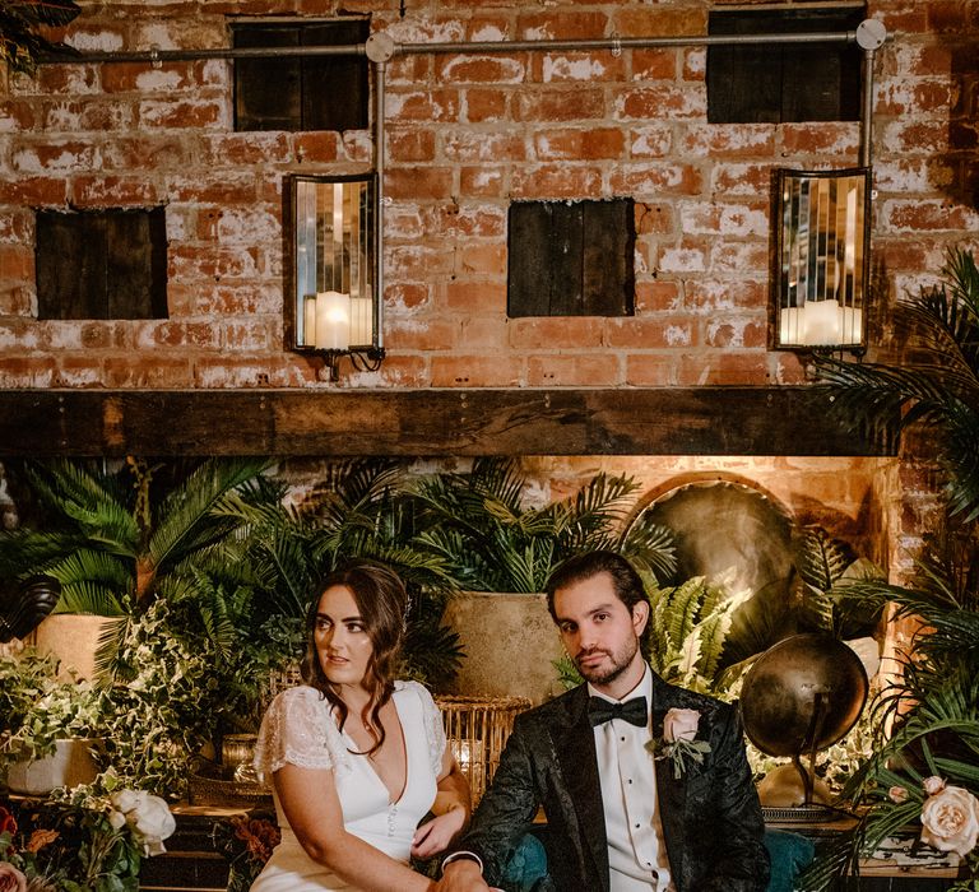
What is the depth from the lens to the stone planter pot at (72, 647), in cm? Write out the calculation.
Edge pixels: (34, 646), (111, 619)
Physical span across the line of sight ~ 32.4 cm
Span in the image = sqrt((111 - 34)**2 + (646 - 619)**2) = 82 px
Focal length ~ 1000 px
Distance = focal length * physical span / span in the image = 1000 * 32.4 / 82 = 395.1 cm
